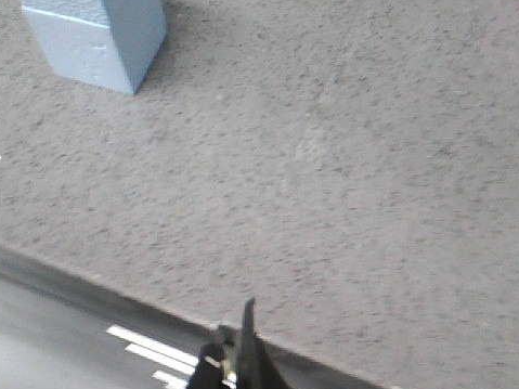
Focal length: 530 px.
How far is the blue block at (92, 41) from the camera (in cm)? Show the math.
True span ≈ 7.9 cm
Endpoints: (39, 41), (161, 41)
Apparent span = 161 - 39 = 122 px
Distance from the camera = focal length × true span / apparent span = 530 × 7.9 / 122 = 34.3 cm
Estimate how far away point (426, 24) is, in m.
0.363
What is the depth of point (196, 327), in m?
0.297
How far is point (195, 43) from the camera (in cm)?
37.3
